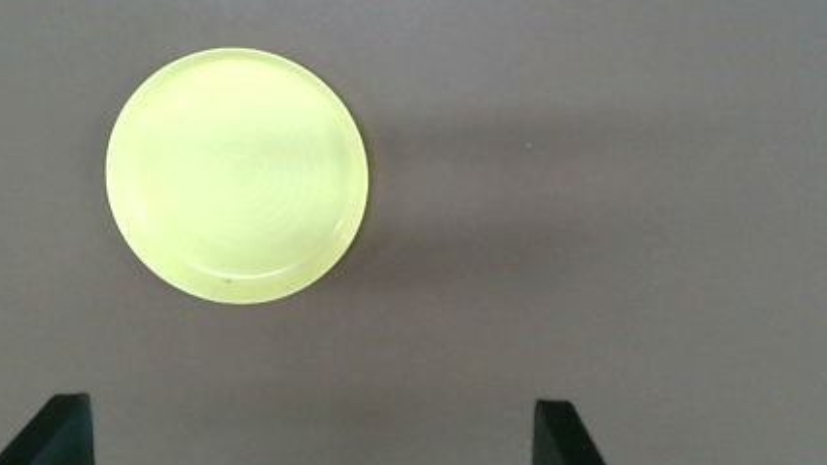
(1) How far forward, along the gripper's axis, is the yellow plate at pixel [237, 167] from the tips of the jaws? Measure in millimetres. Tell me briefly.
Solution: The axial distance from the jaws to the yellow plate at pixel [237, 167] is 385 mm.
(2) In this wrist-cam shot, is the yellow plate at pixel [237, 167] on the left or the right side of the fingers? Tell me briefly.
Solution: To line up with the yellow plate at pixel [237, 167], the gripper must shift left.
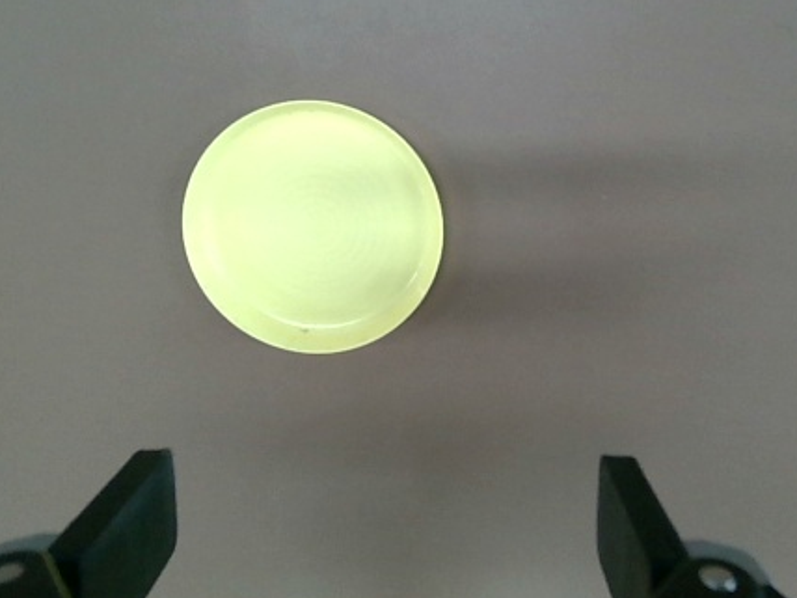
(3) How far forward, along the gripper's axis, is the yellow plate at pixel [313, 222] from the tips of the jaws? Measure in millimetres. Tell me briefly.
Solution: The axial distance from the jaws to the yellow plate at pixel [313, 222] is 368 mm.
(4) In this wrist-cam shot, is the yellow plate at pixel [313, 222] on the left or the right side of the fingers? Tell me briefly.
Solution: To line up with the yellow plate at pixel [313, 222], the gripper must shift left.
